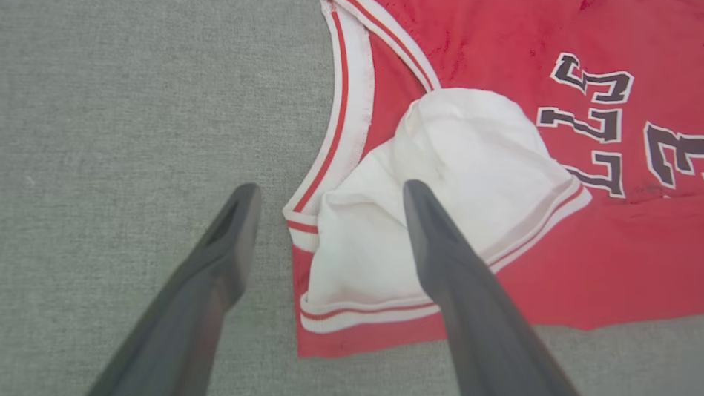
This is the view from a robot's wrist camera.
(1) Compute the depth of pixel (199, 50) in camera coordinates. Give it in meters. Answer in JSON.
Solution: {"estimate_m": 0.200}
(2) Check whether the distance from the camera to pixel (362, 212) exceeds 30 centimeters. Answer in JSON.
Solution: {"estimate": false}
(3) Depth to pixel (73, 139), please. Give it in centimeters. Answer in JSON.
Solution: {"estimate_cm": 17.6}
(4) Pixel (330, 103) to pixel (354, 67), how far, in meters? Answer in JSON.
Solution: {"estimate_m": 0.029}
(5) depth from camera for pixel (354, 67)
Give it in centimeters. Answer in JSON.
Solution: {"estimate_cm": 21.3}
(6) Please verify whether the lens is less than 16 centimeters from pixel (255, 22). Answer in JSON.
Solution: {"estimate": false}
